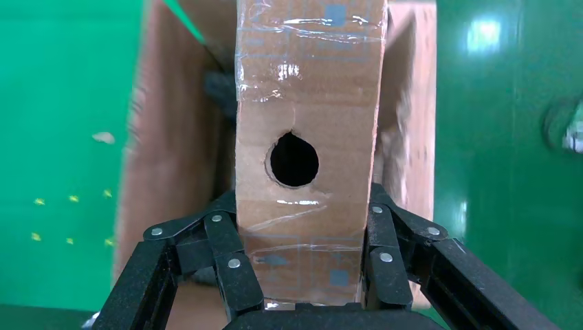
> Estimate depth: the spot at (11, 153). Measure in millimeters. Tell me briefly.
From where the picture was taken, the spot at (11, 153) is about 514mm away.
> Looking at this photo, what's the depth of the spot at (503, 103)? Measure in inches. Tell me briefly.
The depth of the spot at (503, 103) is 19.4in.
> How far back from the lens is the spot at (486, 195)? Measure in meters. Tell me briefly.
From the viewpoint of this photo, the spot at (486, 195) is 0.504m away.
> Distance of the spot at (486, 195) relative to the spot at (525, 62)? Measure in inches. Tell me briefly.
The 3D distance between the spot at (525, 62) and the spot at (486, 195) comes to 9.0in.
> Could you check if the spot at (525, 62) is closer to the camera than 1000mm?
yes
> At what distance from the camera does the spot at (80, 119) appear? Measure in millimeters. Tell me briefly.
The distance from the camera to the spot at (80, 119) is 509mm.
